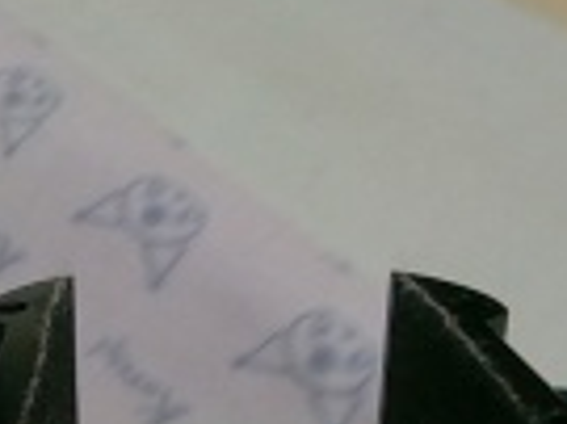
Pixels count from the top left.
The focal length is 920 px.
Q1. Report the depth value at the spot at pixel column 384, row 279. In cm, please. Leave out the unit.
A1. 23.1

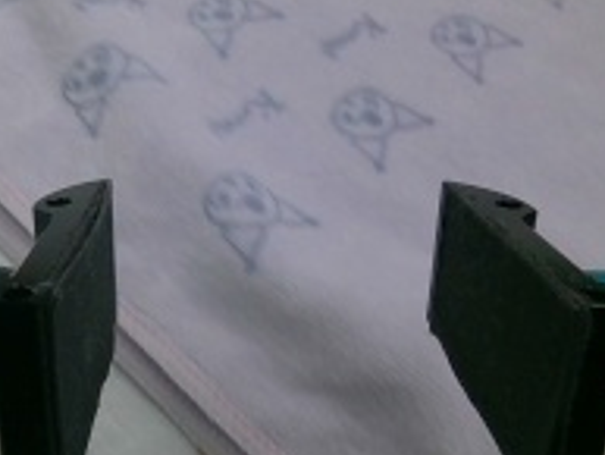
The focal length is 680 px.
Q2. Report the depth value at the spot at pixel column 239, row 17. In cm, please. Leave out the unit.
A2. 22.1

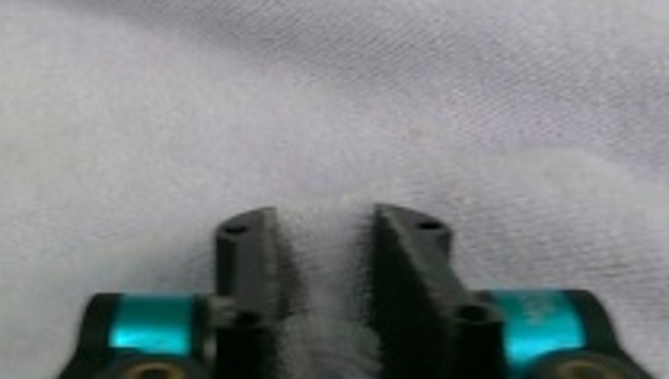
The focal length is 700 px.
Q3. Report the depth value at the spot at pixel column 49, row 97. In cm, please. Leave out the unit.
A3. 13.3

